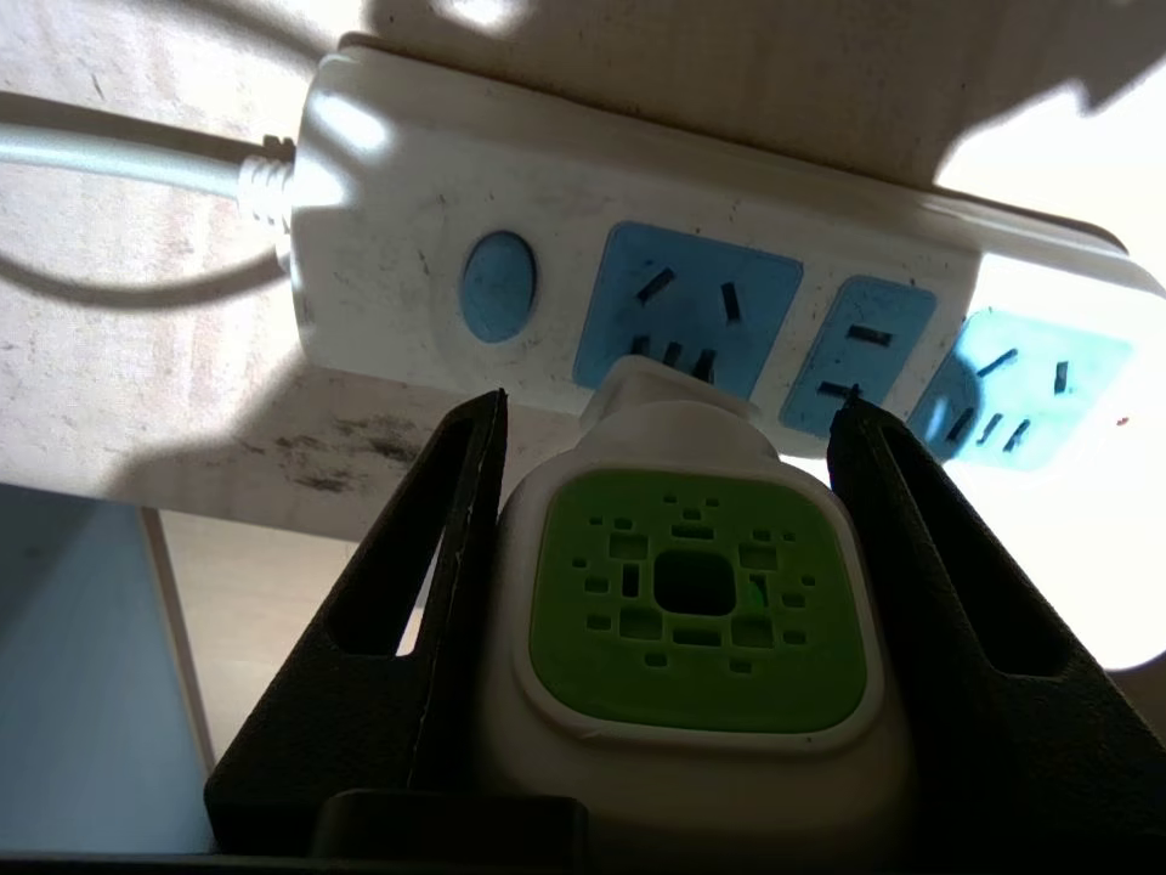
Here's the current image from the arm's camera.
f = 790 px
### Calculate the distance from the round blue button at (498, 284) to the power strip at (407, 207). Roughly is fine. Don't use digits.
two centimetres

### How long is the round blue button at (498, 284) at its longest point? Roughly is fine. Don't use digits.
two centimetres

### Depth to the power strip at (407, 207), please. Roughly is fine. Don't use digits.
fourteen centimetres

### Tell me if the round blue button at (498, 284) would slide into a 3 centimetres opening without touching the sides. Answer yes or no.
yes

